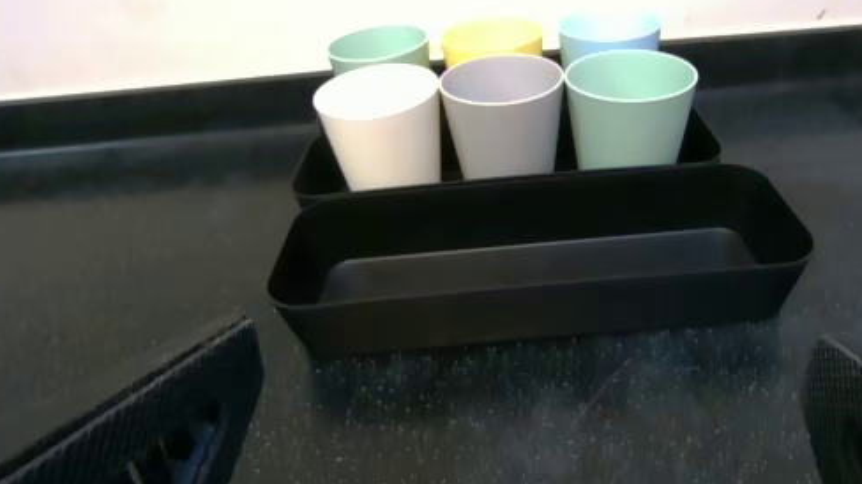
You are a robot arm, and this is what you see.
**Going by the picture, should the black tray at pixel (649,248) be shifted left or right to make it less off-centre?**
left

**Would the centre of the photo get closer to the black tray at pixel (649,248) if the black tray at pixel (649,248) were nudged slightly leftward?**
yes

